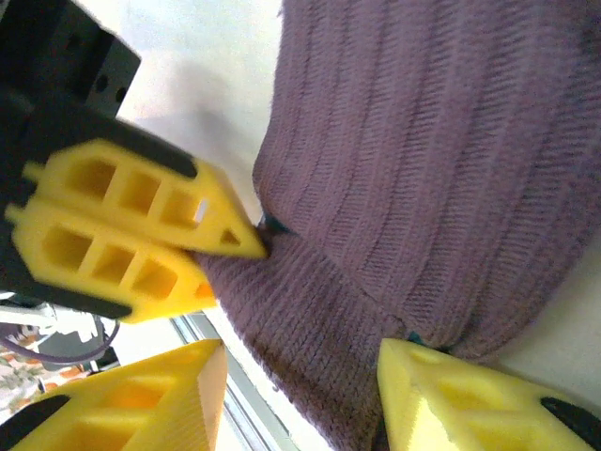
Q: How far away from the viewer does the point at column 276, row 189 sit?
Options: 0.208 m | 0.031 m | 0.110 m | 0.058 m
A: 0.110 m
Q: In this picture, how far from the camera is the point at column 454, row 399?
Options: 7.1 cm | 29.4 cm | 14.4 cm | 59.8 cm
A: 7.1 cm
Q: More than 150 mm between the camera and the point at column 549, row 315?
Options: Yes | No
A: No
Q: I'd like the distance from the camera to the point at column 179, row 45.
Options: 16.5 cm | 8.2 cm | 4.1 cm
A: 16.5 cm
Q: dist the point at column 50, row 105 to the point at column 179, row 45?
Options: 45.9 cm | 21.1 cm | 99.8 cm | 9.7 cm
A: 9.7 cm
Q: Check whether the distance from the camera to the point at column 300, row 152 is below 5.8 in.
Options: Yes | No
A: Yes
